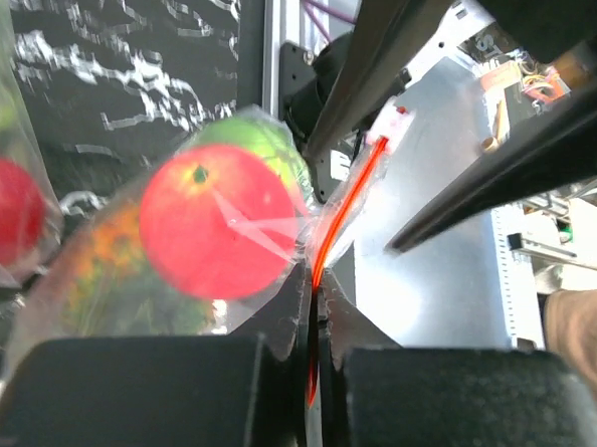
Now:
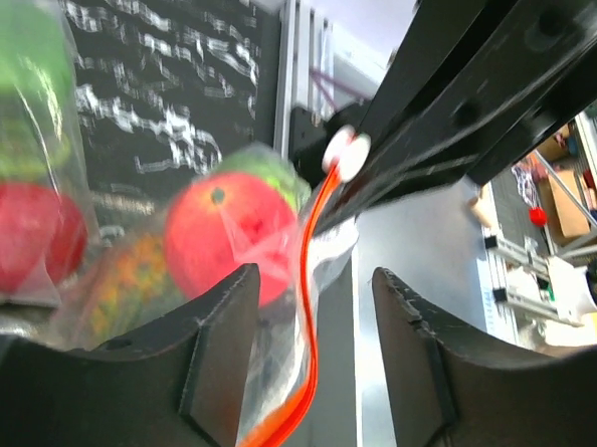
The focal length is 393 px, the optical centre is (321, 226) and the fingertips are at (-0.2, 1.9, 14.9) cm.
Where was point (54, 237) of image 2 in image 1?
[0, 211]
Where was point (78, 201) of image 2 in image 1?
[29, 168]
